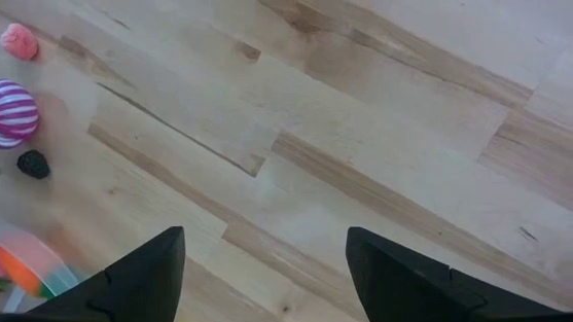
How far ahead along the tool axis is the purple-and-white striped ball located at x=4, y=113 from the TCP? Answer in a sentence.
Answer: In the pointing direction, the distance still to close between the jaws and the purple-and-white striped ball located at x=4, y=113 is 17.8 centimetres.
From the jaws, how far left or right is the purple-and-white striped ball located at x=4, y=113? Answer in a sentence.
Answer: The side-to-side move that centers the gripper on the purple-and-white striped ball located at x=4, y=113 is 20.7 centimetres left.
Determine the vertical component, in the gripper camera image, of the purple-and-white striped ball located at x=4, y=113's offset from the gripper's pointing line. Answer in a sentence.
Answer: Looking through the wrist camera, the vertical separation between the gripper's forward line and the purple-and-white striped ball located at x=4, y=113 is 1.4 centimetres up.
